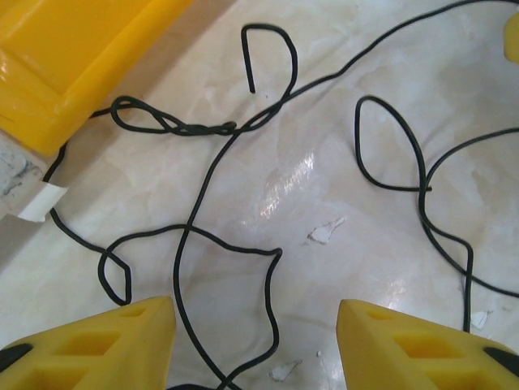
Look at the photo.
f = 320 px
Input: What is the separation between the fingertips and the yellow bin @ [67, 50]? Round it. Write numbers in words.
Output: nine centimetres
